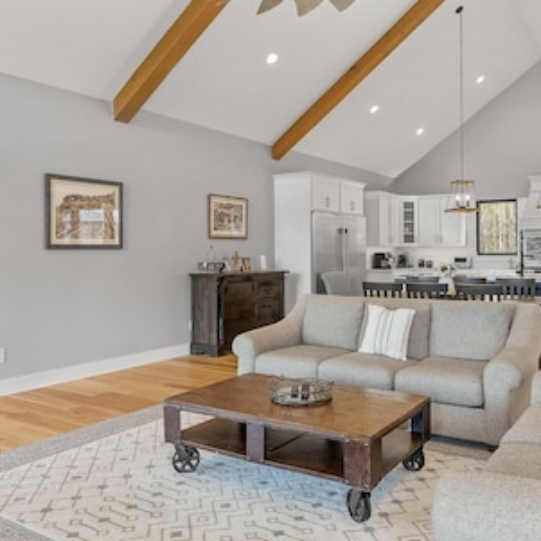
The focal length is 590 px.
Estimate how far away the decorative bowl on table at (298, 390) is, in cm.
305.1
